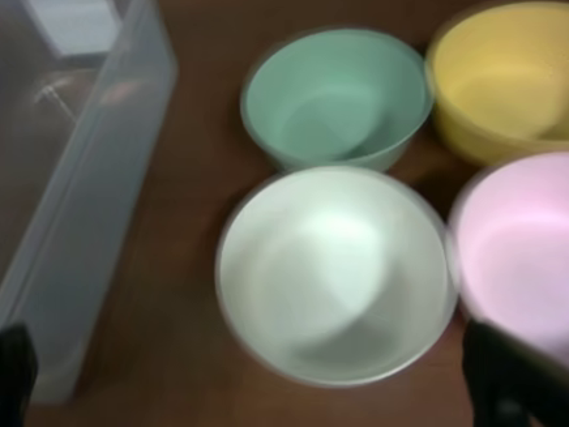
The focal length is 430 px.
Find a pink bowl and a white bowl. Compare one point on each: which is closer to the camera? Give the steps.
Pink bowl: at (556, 277), depth: about 23.1 cm
White bowl: at (334, 277), depth: about 26.1 cm
Comparison: 23.1 < 26.1
Answer: pink bowl
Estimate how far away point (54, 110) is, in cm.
40.5
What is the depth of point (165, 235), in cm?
30.7
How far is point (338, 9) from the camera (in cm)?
38.8
